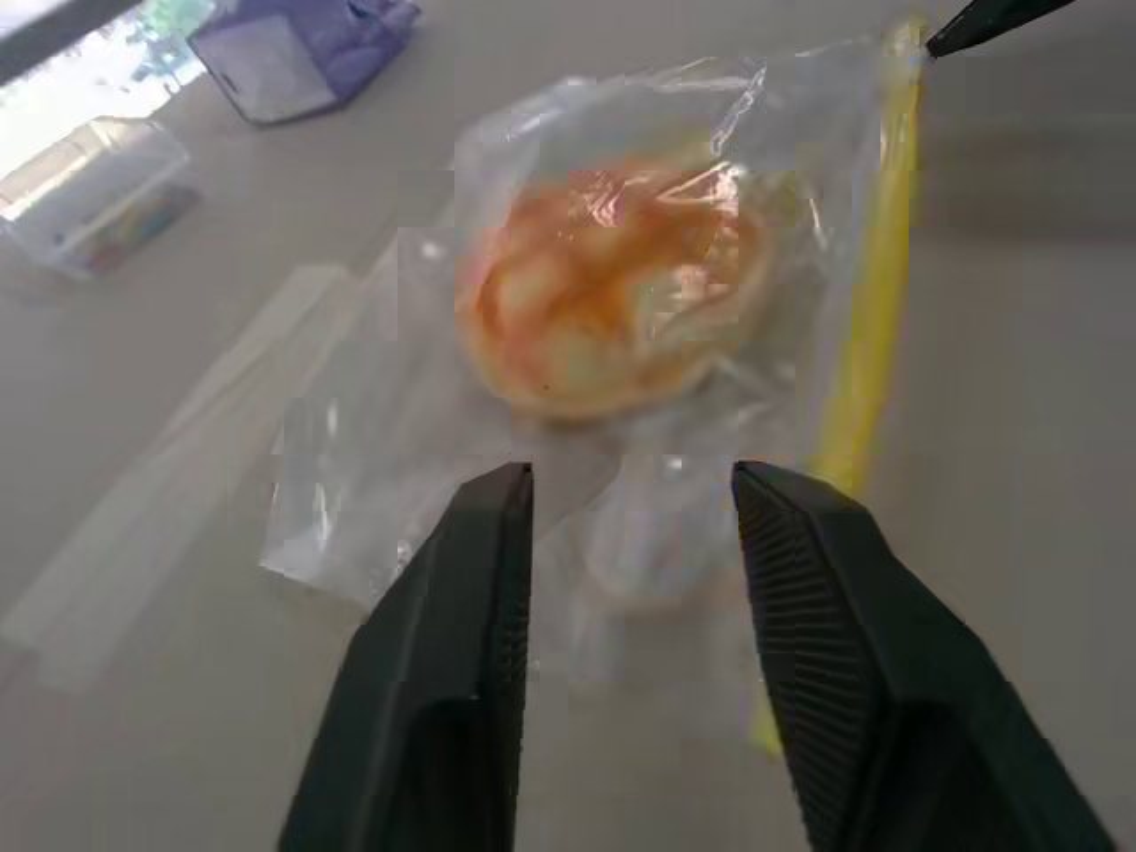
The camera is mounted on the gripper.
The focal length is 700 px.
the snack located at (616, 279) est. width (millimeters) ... 90
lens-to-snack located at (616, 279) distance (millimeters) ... 189
